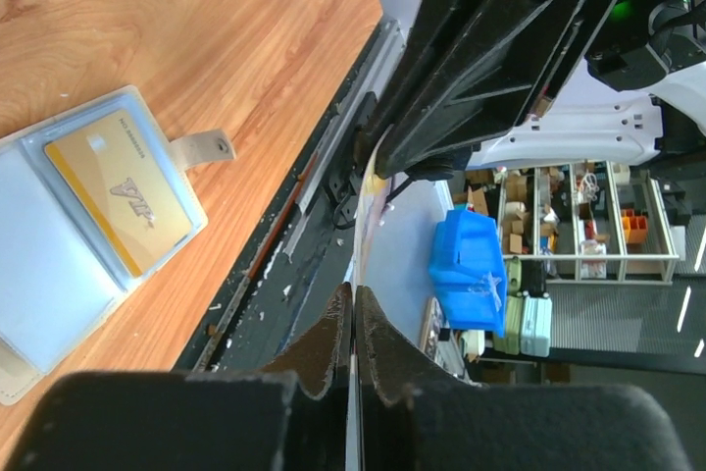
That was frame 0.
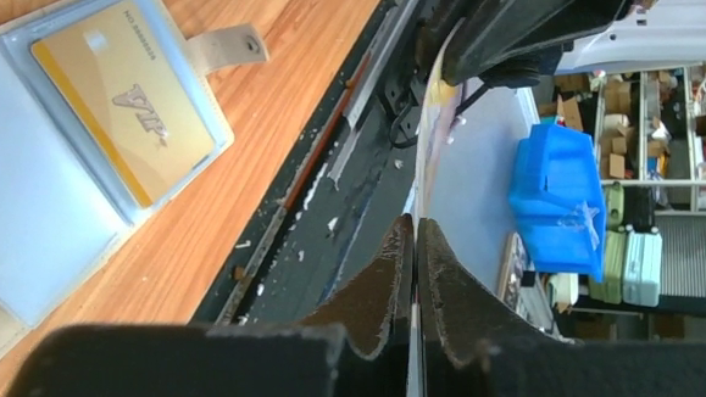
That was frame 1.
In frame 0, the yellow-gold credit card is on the left.
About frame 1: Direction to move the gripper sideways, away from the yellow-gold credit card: right.
